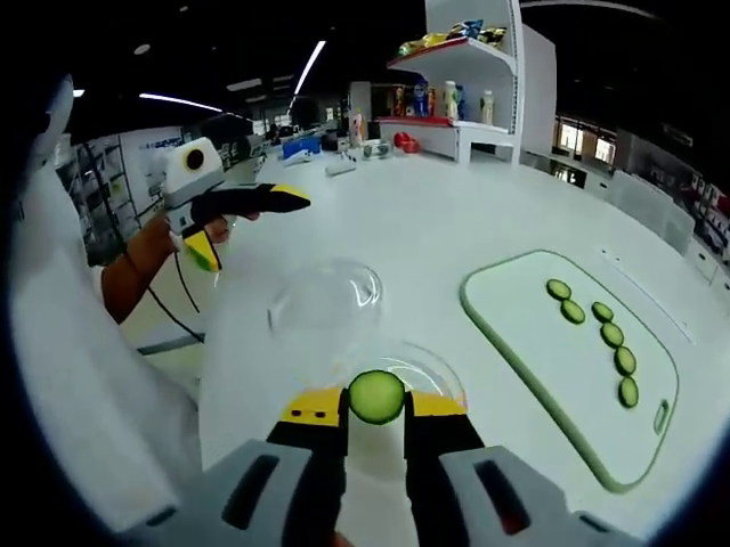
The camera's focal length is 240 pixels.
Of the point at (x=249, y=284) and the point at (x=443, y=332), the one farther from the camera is the point at (x=249, y=284).
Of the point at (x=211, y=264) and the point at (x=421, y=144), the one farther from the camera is the point at (x=421, y=144).
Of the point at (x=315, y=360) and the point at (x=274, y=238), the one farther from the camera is the point at (x=274, y=238).
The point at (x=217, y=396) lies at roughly 140 millimeters from the camera.
